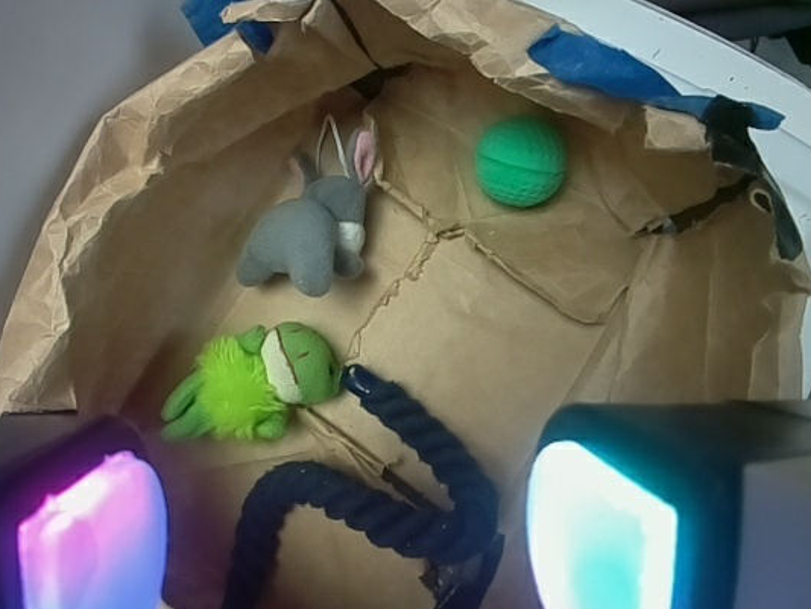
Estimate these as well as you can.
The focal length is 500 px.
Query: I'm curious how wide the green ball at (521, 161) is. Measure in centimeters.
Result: 3.8 centimeters.
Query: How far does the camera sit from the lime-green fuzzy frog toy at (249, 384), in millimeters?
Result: 209 millimeters.
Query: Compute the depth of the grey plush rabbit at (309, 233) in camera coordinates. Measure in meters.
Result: 0.209 meters.
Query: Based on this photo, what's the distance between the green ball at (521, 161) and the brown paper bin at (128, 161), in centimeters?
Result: 16.0 centimeters.
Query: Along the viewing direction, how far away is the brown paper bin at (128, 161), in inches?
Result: 7.4 inches.
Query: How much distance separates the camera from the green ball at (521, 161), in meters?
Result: 0.212 meters.
